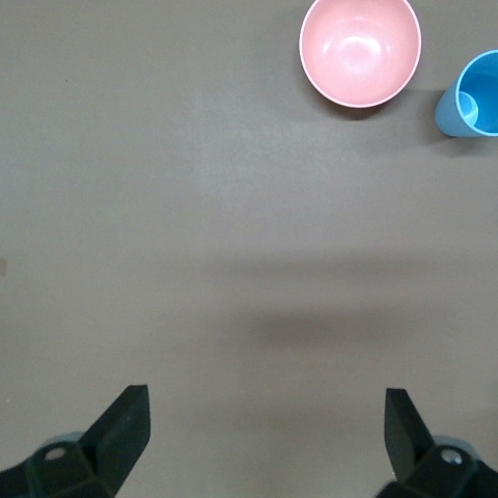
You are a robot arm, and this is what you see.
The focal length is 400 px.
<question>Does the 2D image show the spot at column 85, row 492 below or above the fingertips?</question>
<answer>Below.</answer>
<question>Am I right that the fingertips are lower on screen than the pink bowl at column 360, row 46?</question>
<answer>Yes.</answer>
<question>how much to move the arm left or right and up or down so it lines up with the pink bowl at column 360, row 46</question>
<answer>Right: 3.5in; up: 10.5in.</answer>
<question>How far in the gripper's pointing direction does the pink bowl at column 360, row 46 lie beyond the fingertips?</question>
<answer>13.7in.</answer>
